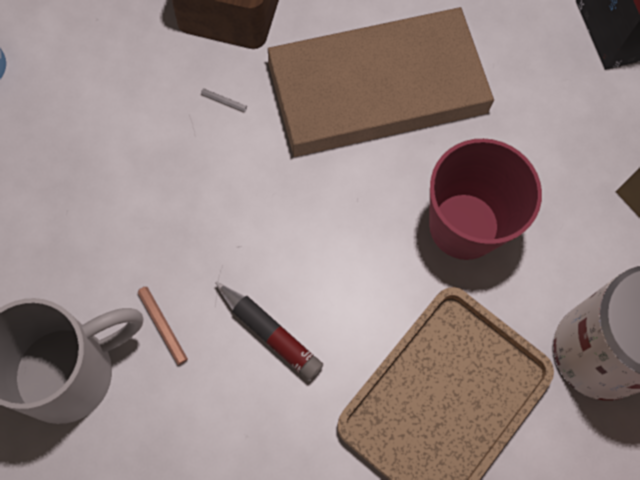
* **distance the surface at x=392, y=174 to the box near x=379, y=81:** 75 mm
* **measured distance the mug near x=53, y=358 to the surface at x=507, y=344:** 335 mm
* **the surface at x=394, y=97 camera distance:** 671 mm
* **viewer distance to the box near x=379, y=81:** 675 mm
* **estimated depth of the mug near x=53, y=358:** 620 mm
* **distance camera to the surface at x=377, y=388:** 622 mm
* **the surface at x=392, y=174 z distance from camera:** 678 mm
* **the surface at x=191, y=452 distance to camera:** 606 mm
